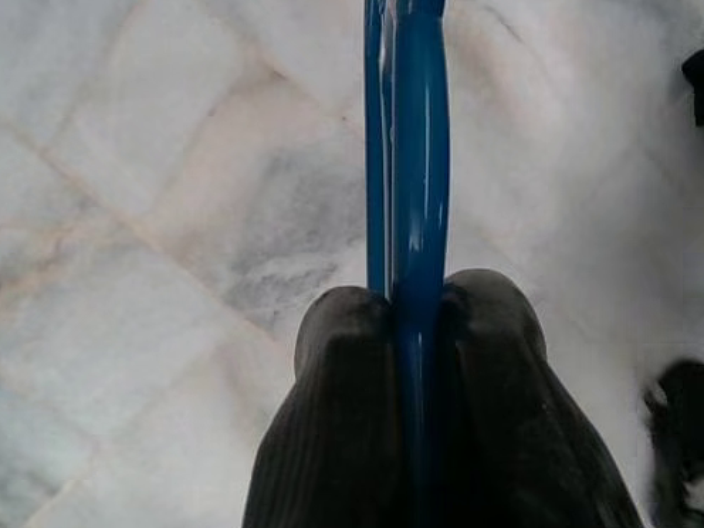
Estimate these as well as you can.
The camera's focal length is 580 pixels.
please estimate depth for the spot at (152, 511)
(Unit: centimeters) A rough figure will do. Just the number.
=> 67
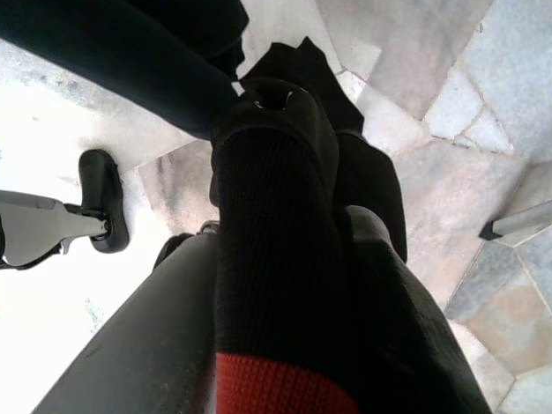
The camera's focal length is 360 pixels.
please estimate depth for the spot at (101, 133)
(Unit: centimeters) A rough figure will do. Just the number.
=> 62
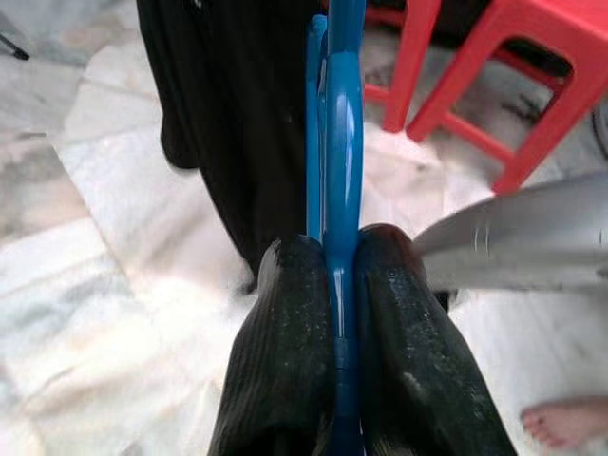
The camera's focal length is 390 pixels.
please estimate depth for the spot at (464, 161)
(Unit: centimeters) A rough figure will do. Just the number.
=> 108
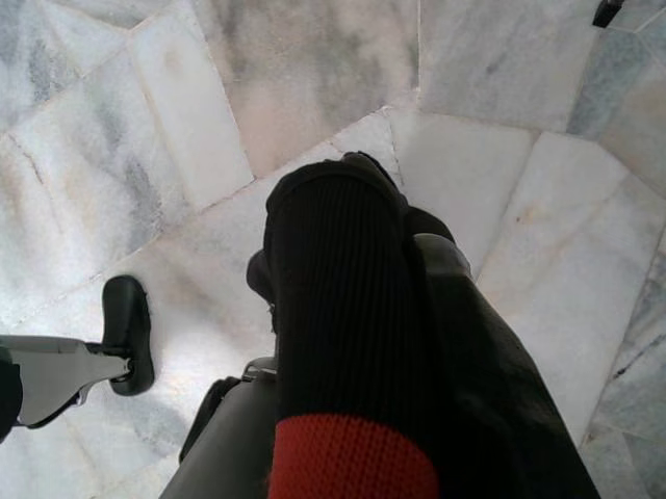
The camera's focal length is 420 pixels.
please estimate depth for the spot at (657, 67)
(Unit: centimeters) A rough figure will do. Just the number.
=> 63
